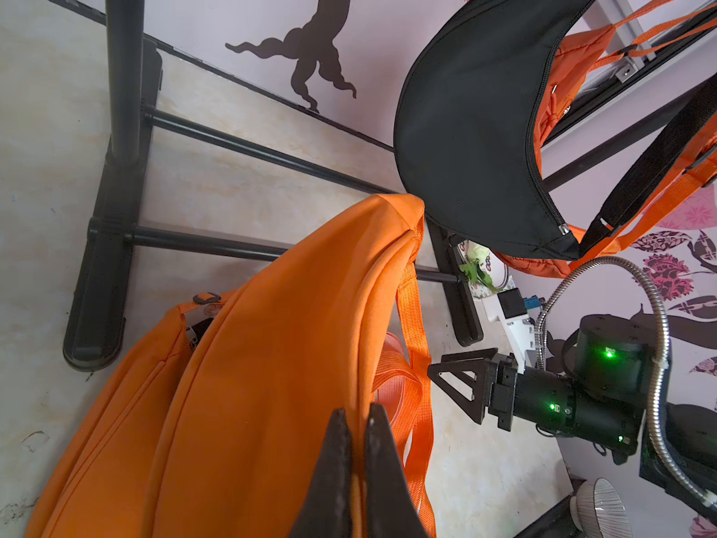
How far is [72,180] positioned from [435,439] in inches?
22.10

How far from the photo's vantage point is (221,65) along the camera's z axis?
1.652ft

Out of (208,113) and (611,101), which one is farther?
(611,101)

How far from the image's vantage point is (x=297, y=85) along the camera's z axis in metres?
0.57

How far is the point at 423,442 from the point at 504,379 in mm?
150

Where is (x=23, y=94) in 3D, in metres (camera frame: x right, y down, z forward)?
(-0.359, -0.174, 0.306)

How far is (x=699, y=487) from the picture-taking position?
0.873ft

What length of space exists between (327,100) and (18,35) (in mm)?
440

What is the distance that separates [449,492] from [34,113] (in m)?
0.68

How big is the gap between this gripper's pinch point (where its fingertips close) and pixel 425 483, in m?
0.42

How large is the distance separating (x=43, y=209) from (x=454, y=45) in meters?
0.43

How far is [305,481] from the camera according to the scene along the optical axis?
0.320 feet

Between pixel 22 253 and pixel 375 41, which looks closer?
pixel 22 253

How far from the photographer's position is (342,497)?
64 mm

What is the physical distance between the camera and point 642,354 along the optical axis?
11.51 inches

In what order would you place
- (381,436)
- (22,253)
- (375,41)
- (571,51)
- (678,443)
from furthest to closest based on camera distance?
(375,41), (571,51), (678,443), (22,253), (381,436)

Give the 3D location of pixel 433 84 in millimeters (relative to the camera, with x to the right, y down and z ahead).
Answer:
(79, -184, 315)

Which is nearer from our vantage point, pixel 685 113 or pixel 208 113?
pixel 685 113

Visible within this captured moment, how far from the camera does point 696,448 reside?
28.0cm

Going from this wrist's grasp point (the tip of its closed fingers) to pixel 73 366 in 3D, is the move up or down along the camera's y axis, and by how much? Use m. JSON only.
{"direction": "down", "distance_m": 0.031}

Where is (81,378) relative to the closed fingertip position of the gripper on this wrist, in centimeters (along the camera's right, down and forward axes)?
(-24.2, 4.3, 16.5)

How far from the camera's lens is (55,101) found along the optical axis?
1.058ft

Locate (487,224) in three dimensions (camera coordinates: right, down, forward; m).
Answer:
(0.162, -0.053, 0.380)

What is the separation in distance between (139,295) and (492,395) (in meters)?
0.39

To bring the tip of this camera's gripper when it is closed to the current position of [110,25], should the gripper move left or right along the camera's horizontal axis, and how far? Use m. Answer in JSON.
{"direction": "left", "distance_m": 0.171}

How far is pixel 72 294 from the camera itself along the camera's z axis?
0.28 m

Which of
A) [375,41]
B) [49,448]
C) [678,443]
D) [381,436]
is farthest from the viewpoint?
[375,41]
